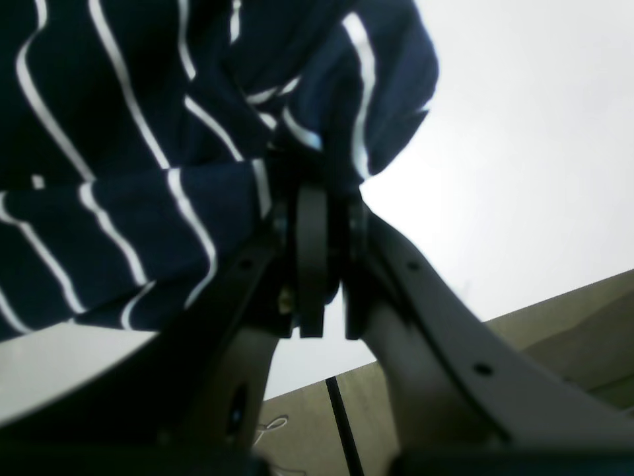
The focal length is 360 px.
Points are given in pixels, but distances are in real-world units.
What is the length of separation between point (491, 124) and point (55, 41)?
0.635ft

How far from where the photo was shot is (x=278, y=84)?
152 millimetres

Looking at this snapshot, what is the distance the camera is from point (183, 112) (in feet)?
0.52

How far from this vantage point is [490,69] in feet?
0.57

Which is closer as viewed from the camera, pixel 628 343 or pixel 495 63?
pixel 495 63

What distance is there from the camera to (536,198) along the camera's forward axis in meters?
0.21

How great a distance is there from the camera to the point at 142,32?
0.462ft

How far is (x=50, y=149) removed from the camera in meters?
0.15

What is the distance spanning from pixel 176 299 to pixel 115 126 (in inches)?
3.06

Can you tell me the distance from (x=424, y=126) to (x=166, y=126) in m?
0.12

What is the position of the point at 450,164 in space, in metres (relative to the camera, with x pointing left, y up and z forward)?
(-0.071, 0.039, 0.189)

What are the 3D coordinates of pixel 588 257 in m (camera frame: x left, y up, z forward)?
(-0.180, -0.013, 0.234)

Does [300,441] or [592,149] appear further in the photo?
[300,441]

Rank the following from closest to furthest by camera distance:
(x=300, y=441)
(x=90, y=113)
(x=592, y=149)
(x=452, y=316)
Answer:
(x=452, y=316) → (x=90, y=113) → (x=592, y=149) → (x=300, y=441)

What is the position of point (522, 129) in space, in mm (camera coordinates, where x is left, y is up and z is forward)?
(-109, 58, 189)

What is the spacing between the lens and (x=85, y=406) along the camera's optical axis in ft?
0.16

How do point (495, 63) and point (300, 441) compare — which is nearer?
point (495, 63)

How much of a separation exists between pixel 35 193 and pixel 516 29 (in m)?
0.23

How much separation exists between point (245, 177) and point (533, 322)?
1.29 meters

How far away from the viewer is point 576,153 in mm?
200

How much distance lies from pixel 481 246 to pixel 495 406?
0.598 feet

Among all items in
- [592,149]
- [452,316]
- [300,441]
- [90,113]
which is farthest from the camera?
[300,441]

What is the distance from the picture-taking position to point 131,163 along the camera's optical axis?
0.510 ft
